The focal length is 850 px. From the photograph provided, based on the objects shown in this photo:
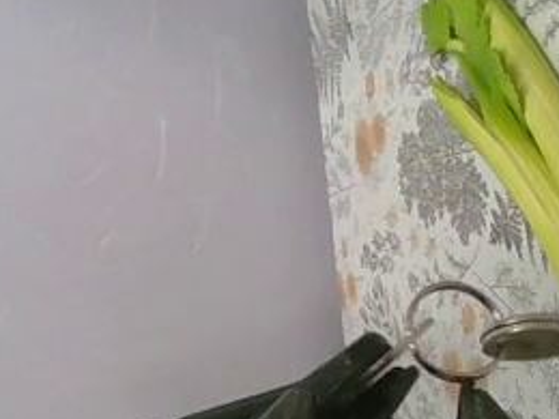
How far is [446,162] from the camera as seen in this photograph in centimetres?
53.9

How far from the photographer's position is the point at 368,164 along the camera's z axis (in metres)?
0.688

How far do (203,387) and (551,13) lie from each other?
0.545 m

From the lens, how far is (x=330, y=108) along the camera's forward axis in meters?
0.775

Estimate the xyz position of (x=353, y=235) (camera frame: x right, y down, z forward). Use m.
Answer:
(0.066, 0.023, 0.748)

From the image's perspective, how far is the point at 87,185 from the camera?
2.677 feet

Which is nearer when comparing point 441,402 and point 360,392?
point 360,392

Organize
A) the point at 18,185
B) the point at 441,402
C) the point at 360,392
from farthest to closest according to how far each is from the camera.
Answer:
the point at 18,185 > the point at 441,402 > the point at 360,392

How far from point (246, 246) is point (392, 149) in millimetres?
256

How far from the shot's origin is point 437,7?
521 mm

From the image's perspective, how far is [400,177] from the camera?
0.620 m

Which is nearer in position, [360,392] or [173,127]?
[360,392]

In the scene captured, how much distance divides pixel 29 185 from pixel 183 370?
0.725 ft

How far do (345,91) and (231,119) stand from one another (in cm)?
15.6

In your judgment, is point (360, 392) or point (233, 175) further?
point (233, 175)

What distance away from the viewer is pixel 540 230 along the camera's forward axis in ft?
1.222

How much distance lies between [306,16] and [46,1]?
240mm

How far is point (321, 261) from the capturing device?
2.811 feet

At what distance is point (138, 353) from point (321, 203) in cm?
23.1

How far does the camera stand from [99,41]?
2.703 feet

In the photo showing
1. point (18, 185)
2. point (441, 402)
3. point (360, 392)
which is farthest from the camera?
point (18, 185)

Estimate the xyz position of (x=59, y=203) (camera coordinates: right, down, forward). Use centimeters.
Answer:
(-19.9, -0.4, 81.0)

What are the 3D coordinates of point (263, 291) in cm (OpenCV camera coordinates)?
(-1.5, 8.2, 84.4)
